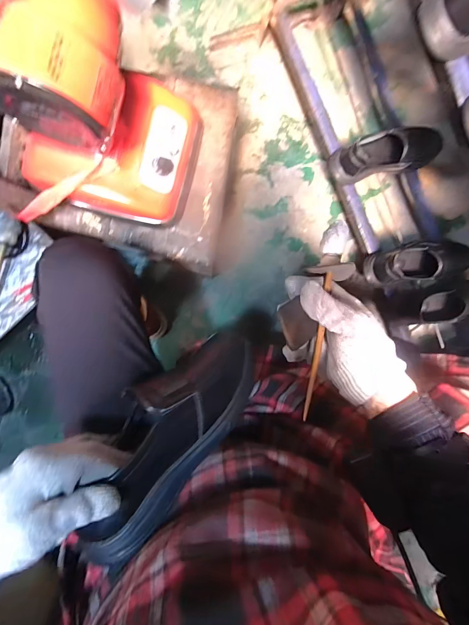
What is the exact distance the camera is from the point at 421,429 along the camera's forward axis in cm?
27.4

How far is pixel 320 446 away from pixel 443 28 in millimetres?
567

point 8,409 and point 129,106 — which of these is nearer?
point 129,106

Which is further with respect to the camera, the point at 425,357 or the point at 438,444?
the point at 425,357

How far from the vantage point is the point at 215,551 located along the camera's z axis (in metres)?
0.240

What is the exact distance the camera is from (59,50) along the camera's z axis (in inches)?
10.93

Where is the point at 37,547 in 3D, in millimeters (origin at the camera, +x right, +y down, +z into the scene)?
(-142, 169, 225)

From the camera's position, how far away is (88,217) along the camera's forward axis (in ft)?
1.601

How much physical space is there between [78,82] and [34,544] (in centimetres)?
38.5

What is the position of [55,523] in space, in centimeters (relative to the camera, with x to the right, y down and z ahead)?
(-13.3, 15.7, 23.3)

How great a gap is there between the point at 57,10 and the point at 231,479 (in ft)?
1.506

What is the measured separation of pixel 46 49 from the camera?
0.898 feet

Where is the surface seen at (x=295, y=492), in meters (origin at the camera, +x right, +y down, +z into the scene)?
(0.059, 0.174, 0.302)

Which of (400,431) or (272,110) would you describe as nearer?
(400,431)

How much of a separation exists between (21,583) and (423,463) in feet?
2.384

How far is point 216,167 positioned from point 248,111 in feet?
1.451

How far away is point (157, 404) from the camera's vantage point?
12.53 inches

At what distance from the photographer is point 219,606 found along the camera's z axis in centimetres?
20.7

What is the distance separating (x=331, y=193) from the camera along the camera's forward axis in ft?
2.856

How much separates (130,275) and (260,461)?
0.578 meters

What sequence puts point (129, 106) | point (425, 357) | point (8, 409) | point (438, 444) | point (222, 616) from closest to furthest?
point (222, 616), point (438, 444), point (129, 106), point (425, 357), point (8, 409)

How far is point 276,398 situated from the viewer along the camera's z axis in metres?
0.485

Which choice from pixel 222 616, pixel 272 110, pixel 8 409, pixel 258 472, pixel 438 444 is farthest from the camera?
pixel 272 110
